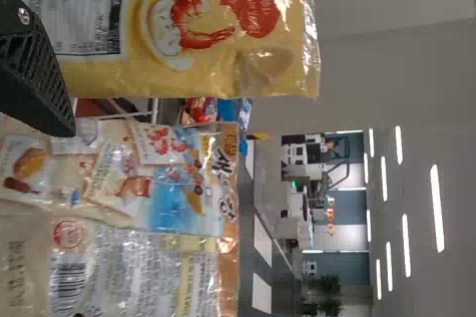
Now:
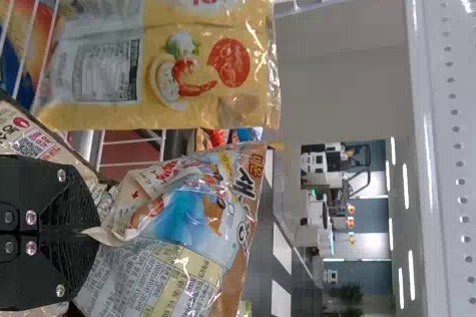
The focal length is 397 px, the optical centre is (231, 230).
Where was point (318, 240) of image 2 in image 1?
[298, 232]
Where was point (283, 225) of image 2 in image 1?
[263, 217]
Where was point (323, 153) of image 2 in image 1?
[303, 145]
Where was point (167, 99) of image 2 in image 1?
[164, 53]
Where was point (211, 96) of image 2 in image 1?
[227, 49]
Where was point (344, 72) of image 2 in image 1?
[333, 58]
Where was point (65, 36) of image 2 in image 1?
out of view
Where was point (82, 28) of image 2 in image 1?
out of view
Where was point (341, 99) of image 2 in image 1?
[328, 87]
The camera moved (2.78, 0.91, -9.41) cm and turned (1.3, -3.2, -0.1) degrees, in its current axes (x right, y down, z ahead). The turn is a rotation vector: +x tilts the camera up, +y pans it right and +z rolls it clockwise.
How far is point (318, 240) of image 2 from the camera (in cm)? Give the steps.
Same point in image 1: (298, 232)
Lens distortion: small
Corrected for the turn = (298, 232) rotated by (-1.3, 3.2, 0.1) degrees = (321, 241)
Parallax in x = 321 - 318 = 3 px, too small to triangulate
Depth ~ 663.2 cm
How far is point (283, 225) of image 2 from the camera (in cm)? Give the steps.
Same point in image 1: (263, 217)
Lens distortion: small
Corrected for the turn = (263, 217) rotated by (-1.3, 3.2, 0.1) degrees = (285, 226)
Parallax in x = 285 - 283 = 2 px, too small to triangulate
Depth ~ 604.2 cm
